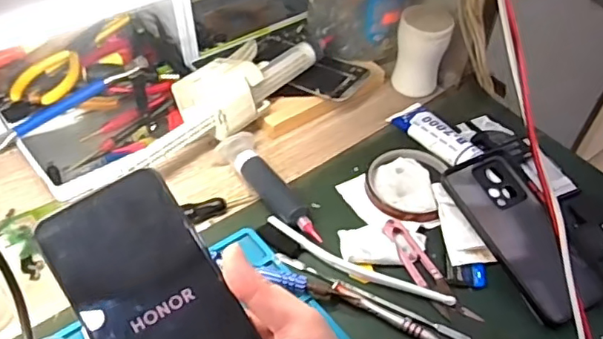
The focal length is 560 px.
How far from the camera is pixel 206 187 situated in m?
0.518

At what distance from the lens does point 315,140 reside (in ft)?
1.867

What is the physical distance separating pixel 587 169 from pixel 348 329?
0.301 meters

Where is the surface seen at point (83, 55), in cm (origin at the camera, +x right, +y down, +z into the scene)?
(-21.2, -11.0, 59.1)

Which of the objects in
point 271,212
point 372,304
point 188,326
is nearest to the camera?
point 188,326

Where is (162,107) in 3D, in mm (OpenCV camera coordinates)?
(-132, -57, 566)

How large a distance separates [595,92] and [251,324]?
1.081 metres

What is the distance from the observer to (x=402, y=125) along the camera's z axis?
0.567 m

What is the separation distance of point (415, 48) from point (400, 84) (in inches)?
1.89

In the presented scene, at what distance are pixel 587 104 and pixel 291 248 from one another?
0.958m

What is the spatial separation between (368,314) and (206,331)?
0.525 ft

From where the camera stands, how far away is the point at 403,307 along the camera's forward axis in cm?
42.5

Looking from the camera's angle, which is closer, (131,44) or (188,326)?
(188,326)

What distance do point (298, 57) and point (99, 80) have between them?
18.8cm

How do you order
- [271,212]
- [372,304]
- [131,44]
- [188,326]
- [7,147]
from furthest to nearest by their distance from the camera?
[131,44] → [7,147] → [271,212] → [372,304] → [188,326]

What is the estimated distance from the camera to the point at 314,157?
0.552 meters

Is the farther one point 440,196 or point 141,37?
point 141,37

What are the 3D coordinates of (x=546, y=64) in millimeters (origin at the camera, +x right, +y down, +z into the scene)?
(542, -231, 1205)

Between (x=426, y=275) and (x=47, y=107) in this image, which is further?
(x=47, y=107)

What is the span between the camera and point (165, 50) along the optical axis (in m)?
0.617

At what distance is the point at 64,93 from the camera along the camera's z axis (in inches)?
21.55

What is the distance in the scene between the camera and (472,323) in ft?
1.371

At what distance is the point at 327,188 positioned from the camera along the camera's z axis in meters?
0.516
